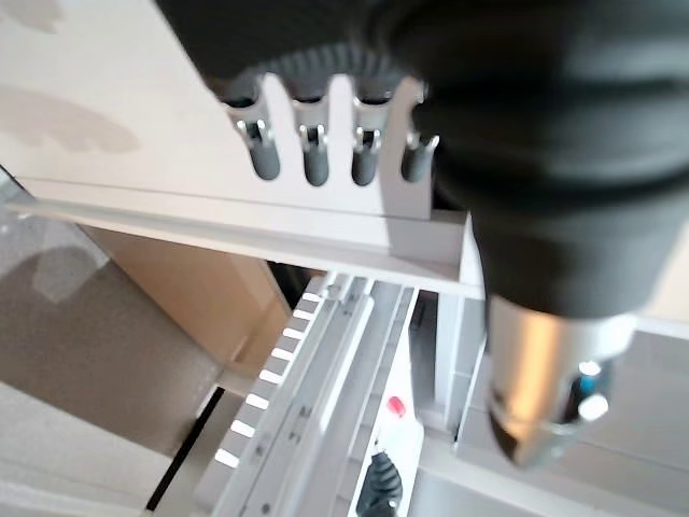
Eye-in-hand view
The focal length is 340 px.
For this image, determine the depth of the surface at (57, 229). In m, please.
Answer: About 0.739 m
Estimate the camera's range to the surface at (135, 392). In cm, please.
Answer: About 93.7 cm
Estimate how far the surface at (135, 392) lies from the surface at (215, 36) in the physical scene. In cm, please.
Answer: About 109.8 cm
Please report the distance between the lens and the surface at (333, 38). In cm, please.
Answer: About 6.7 cm
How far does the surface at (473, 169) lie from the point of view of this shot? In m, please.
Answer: About 0.062 m
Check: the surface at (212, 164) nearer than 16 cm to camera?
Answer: No
